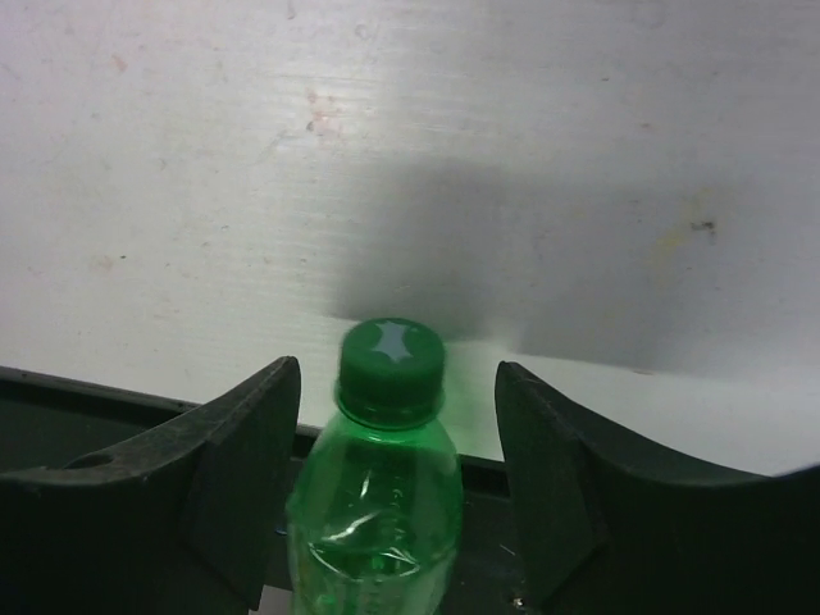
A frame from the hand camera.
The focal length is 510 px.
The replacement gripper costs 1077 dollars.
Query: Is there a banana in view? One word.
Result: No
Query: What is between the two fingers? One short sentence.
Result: A green bottle is between the two black gripper fingers.
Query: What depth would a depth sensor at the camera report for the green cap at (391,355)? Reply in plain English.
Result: The image puts the green cap at (391,355) at a depth of 14.9 centimeters.
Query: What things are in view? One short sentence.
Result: A green bottle with a green cap, two black gripper fingers and a scuffed white surface are in view.
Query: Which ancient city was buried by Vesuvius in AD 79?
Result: Pompeii
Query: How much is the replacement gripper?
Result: 1077 dollars
